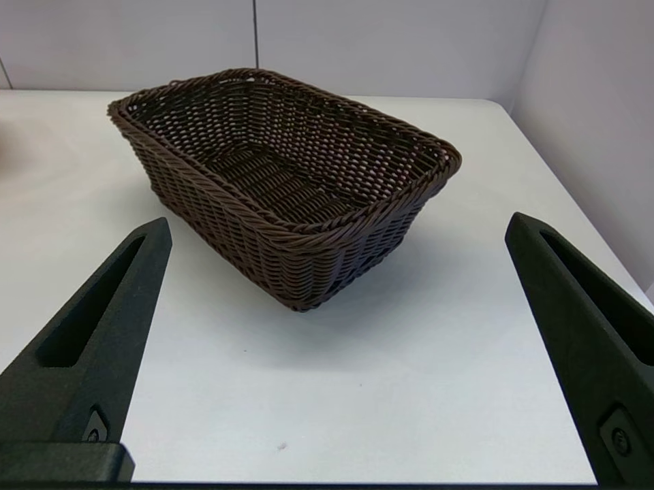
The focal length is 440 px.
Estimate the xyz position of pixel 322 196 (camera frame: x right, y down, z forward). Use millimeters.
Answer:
(-6, -51, 460)

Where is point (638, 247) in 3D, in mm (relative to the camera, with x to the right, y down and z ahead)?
(304, 2, 449)

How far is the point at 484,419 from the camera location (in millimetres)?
282

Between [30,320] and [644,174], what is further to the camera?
[644,174]

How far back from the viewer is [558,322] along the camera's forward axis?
0.098 m

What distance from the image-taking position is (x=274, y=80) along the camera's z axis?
1.618 feet

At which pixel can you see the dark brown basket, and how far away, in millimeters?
[283, 171], 496 millimeters

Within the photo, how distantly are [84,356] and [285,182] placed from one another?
1.350 ft

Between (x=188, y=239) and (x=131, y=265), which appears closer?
(x=131, y=265)

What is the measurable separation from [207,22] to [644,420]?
0.708 metres

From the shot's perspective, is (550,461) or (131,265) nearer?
(131,265)

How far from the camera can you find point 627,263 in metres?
0.460

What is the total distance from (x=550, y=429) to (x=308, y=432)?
0.492 feet

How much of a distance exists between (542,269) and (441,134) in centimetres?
53.6

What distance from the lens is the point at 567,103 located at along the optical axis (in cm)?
57.4

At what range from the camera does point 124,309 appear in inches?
3.43

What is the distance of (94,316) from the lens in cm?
8.7

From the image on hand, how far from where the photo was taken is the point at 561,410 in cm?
29.0
